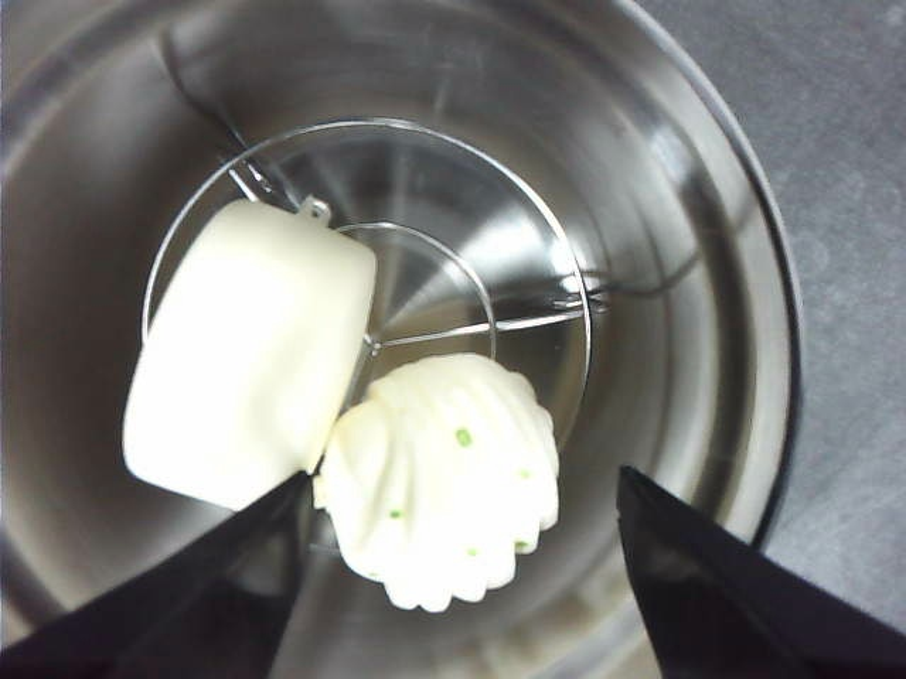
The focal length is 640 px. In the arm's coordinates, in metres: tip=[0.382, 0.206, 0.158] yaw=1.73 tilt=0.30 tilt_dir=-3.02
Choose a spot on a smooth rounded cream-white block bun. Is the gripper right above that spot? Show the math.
Smooth rounded cream-white block bun: at (247, 361)
Where the gripper would land: (468, 484)
Gap right in the image: about -0.042 m
Gap up in the image: about 0.025 m
Image right, in the arm's axes = (cos(yaw), sin(yaw)) = (cos(1.73), sin(1.73)) = (-0.159, 0.987)
Image up, in the arm's axes = (-sin(yaw), cos(yaw)) = (-0.987, -0.159)
Move = gap right * image right + gap up * image up = -0.042 * (-0.159, 0.987) + 0.025 * (-0.987, -0.159) = (-0.018, -0.045) m
Target = tip + move = (0.382, 0.206) + (-0.018, -0.045) = (0.364, 0.161) m
Distance to move = sqrt((-0.018)^2 + (-0.045)^2) = 0.048 m
Lined up (within 0.02 m)? 0.048 >= 0.02, so no
